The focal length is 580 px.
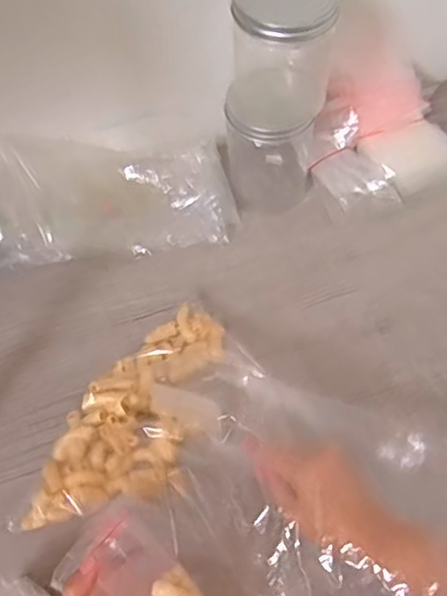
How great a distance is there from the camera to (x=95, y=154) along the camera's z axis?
67.3 cm

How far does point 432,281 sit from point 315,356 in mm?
157

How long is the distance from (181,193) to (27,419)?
0.29 metres

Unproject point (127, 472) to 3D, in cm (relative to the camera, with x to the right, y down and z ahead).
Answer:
(-8.6, 15.6, 52.0)

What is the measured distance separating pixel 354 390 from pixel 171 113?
14.49 inches

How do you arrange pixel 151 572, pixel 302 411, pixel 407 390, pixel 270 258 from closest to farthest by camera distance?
pixel 151 572 < pixel 302 411 < pixel 407 390 < pixel 270 258

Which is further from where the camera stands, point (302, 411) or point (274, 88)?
point (274, 88)

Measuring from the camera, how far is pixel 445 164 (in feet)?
2.23

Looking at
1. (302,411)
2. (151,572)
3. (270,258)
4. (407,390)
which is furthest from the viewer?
(270,258)

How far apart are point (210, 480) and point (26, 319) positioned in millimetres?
284

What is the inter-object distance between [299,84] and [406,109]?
0.18m

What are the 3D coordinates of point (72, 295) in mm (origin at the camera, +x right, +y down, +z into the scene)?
(-160, -2, 633)

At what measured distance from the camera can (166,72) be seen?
631mm

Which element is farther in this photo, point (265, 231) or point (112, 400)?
point (265, 231)

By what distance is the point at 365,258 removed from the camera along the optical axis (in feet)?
2.08

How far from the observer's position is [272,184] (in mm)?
700

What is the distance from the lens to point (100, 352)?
0.60 metres

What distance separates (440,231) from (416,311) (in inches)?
4.22

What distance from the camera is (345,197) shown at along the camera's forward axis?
0.68 m

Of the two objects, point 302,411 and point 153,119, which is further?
point 153,119

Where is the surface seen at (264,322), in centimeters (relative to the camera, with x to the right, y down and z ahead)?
(4.3, 2.6, 60.6)

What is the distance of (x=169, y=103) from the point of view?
66.3cm

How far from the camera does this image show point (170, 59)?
620 mm
